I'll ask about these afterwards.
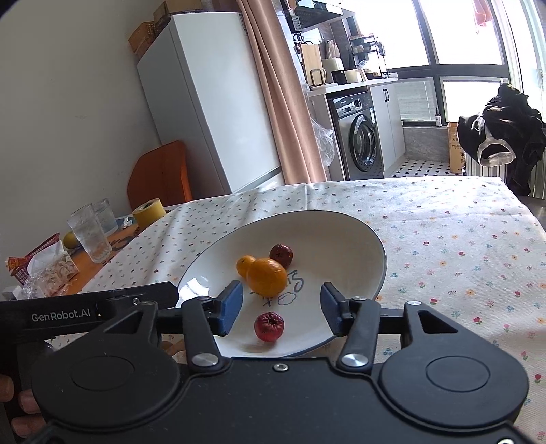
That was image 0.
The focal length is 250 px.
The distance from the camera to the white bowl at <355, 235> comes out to 25.7 cm.
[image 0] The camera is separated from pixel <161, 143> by 131.7 cm.
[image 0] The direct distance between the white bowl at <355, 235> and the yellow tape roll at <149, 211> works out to 48.7 cm.
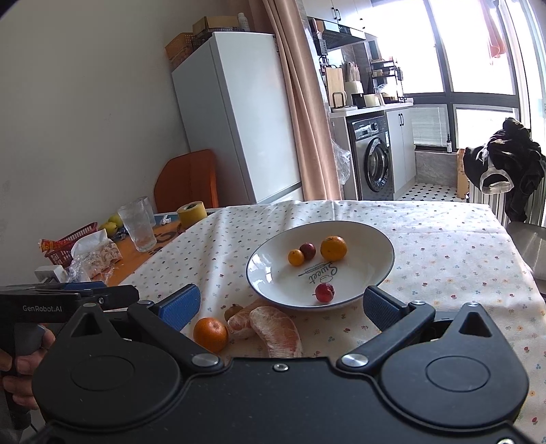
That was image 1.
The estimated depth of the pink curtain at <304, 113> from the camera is 125.3 cm.
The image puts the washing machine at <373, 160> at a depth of 185.3 cm.
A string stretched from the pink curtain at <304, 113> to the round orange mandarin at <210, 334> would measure 124.0 cm.
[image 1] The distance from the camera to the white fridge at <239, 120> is 106.8 cm.
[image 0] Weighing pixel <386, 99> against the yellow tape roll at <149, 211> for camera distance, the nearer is the yellow tape roll at <149, 211>.
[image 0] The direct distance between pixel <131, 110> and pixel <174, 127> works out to 34.4 cm.
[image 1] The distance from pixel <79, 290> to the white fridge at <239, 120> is 106.2 cm.
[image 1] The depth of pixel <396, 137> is 211.2 cm.
